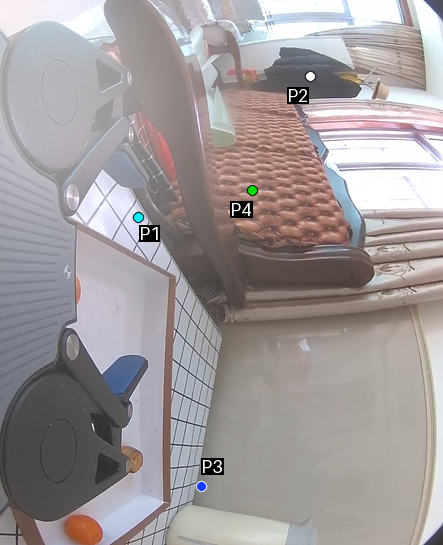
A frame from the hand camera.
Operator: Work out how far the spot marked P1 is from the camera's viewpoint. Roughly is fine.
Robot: I'd say 13 inches.
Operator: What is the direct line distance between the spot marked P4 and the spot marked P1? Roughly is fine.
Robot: They're about 16 inches apart.
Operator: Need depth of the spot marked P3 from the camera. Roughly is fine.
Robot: Approximately 17 inches.
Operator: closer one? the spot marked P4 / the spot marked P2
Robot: The spot marked P4 is in front.
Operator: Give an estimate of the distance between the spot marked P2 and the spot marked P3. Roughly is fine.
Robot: It's about 93 inches.
